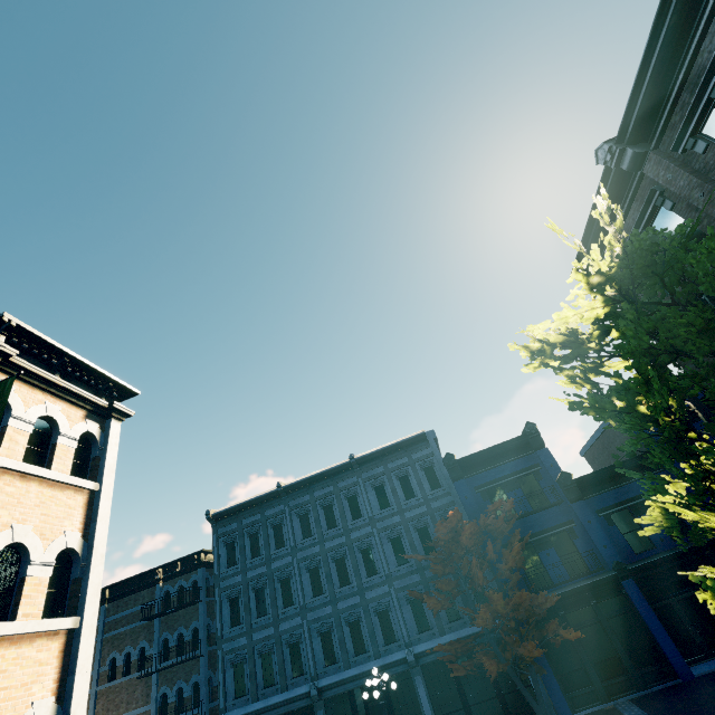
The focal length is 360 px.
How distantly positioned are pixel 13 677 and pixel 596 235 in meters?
19.9

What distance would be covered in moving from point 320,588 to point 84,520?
52.6ft

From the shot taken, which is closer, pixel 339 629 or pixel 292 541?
pixel 339 629

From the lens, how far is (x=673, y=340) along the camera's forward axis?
22.7 feet

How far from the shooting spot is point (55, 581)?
6602mm

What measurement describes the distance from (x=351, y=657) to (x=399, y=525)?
257 inches

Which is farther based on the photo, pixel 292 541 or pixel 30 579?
pixel 292 541

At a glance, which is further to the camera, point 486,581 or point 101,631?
point 101,631

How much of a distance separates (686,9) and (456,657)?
22.5 metres

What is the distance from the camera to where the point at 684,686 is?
556 inches

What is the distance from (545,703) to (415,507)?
30.8 feet

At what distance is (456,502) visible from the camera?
20281 mm

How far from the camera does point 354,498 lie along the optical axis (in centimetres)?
2188

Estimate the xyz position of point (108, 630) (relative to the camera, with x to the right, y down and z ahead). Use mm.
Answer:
(-15634, 17179, 22484)

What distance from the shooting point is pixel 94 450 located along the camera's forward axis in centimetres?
838

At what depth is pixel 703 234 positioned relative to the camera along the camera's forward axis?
1081 cm

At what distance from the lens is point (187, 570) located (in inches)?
910

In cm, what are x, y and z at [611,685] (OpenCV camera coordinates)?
(1047, 1351, 1473)

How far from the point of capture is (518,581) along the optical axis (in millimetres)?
17344

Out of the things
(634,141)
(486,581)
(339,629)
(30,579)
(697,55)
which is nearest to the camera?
(30,579)

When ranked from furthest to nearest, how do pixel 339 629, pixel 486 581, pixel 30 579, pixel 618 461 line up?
pixel 339 629 > pixel 486 581 > pixel 618 461 > pixel 30 579

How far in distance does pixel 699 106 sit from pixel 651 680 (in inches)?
810

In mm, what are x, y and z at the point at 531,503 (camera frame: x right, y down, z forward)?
(9248, 7761, 19031)
